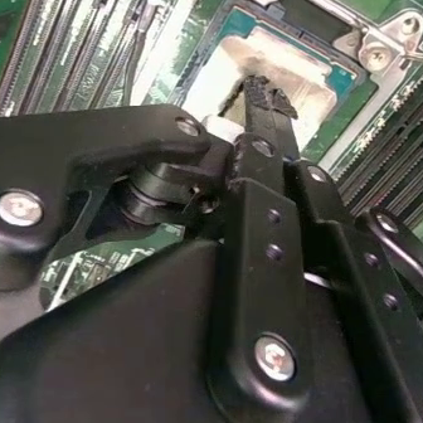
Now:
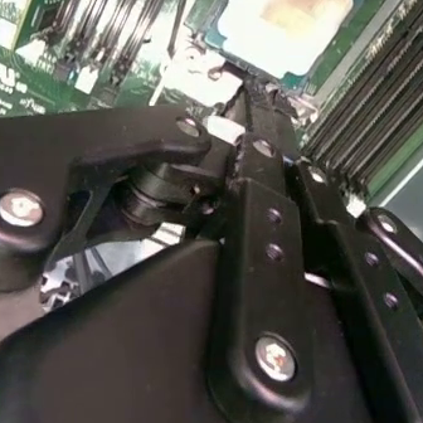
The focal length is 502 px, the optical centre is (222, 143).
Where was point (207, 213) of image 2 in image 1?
on the gripper
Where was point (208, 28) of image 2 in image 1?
hidden
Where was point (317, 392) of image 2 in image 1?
on the gripper
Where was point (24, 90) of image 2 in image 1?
out of view
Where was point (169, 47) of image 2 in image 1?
hidden
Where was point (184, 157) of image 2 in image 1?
on the gripper
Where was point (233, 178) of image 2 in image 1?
on the gripper
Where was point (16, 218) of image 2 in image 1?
on the gripper
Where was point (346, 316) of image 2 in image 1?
on the gripper
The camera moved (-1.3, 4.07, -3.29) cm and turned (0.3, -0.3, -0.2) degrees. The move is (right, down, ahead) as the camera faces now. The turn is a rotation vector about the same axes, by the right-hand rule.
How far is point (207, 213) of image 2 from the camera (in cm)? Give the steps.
Match in image 1: it moves with the camera, so can't triangulate
Depth ~ 11.5 cm
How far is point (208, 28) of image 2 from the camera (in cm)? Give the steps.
Match in image 1: hidden, so can't triangulate
Depth ~ 20.4 cm
